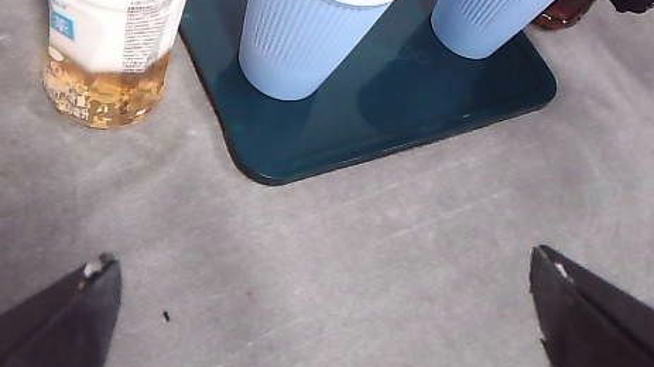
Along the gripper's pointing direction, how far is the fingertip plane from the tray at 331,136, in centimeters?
Close to 26.4 cm.

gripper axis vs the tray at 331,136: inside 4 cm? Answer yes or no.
No

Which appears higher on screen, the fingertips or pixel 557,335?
In the picture, the fingertips appear higher than pixel 557,335.

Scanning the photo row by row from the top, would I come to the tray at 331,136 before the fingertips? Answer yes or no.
Yes.

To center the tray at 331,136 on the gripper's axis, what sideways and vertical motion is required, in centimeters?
Move 0.1 cm to the right and 8.1 cm down.

